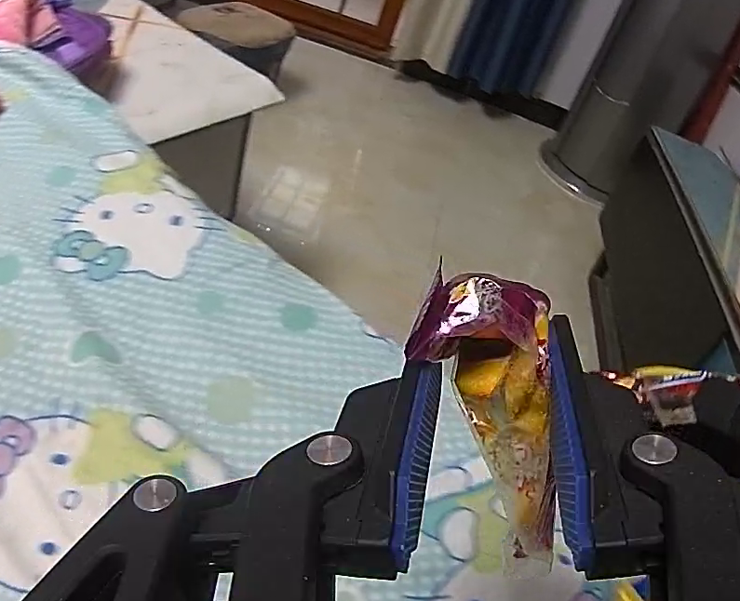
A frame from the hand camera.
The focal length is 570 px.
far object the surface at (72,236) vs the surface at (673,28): The surface at (673,28)
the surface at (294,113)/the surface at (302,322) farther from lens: The surface at (294,113)
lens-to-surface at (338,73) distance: 1919 mm
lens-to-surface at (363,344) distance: 306 mm
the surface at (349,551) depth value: 71 mm
